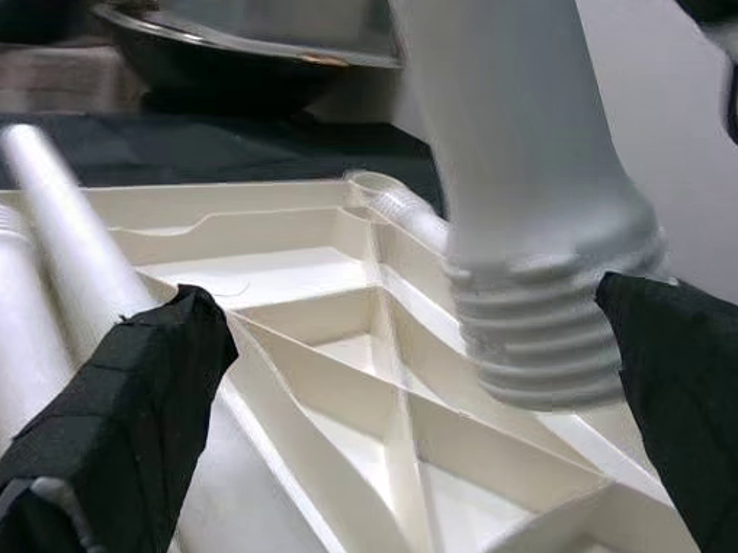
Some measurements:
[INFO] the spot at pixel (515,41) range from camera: 12.5 centimetres
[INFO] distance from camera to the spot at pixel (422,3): 12.7 centimetres
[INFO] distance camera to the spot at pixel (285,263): 38.8 centimetres
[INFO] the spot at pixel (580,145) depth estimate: 13.4 centimetres
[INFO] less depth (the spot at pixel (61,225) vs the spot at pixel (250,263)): the spot at pixel (61,225)
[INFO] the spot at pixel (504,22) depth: 12.4 centimetres
